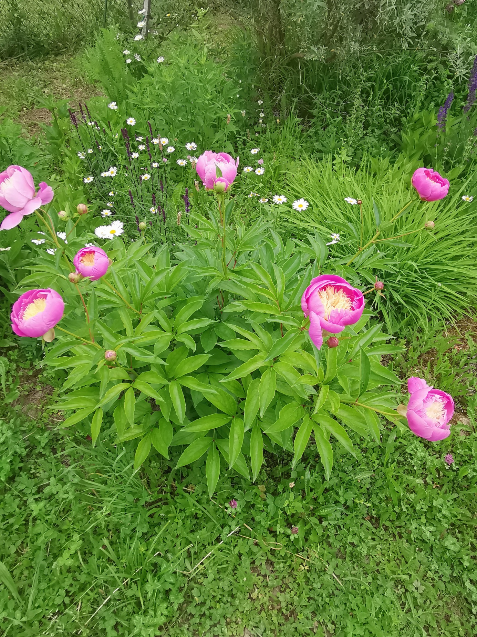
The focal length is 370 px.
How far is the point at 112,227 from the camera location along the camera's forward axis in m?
2.08

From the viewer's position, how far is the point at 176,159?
3018 millimetres

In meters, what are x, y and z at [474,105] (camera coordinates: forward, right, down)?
(3.11, 2.01, -1.80)

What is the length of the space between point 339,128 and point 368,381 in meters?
2.90

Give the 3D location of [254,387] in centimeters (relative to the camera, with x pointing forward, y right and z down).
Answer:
(119, 5, 22)

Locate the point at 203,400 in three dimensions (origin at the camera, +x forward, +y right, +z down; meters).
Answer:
(1.55, -0.15, 0.35)

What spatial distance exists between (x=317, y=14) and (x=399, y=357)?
271 cm

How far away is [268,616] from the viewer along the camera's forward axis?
1.42m

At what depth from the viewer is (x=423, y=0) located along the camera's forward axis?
9.00 ft

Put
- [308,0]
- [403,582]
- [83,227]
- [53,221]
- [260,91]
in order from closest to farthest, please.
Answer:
[53,221], [403,582], [83,227], [308,0], [260,91]

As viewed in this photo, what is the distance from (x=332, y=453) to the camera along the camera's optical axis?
119 centimetres

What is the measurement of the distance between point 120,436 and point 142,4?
6100 mm

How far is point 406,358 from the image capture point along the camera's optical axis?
87.4 inches

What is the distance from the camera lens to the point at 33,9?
557 centimetres

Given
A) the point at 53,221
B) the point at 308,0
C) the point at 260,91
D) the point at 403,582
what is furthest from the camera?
the point at 260,91

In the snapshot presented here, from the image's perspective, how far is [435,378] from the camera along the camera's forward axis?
83.5 inches

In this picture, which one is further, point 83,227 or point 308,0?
point 308,0

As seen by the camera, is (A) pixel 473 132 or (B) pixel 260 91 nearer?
(A) pixel 473 132

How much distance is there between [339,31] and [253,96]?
89 cm

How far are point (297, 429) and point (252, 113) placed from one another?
10.0 ft

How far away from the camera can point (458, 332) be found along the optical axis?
233 cm

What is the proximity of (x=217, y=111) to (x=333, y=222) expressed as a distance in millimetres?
1541
